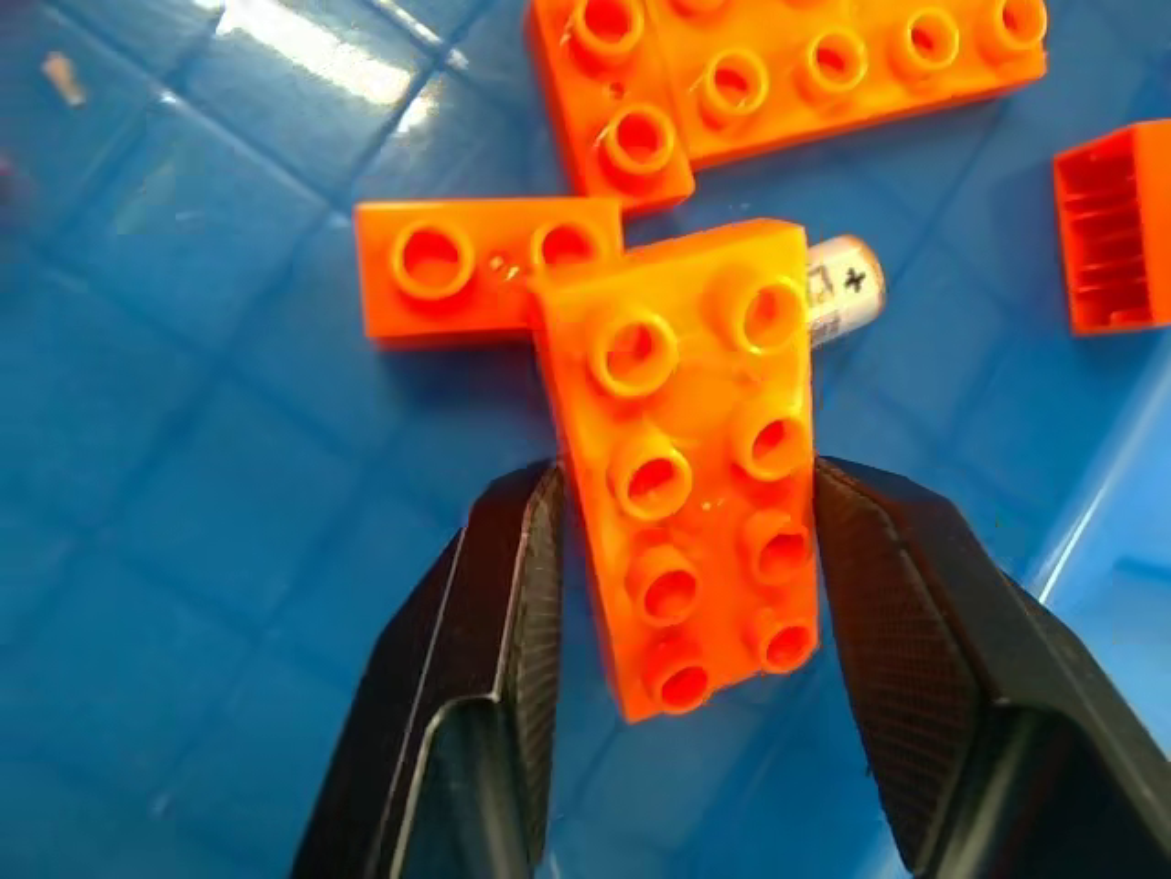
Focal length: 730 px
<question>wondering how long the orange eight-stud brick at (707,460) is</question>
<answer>~5.8 cm</answer>
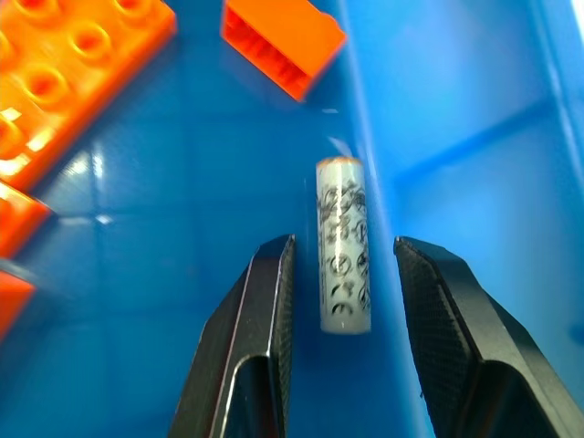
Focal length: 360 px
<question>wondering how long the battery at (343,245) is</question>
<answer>~4.7 cm</answer>
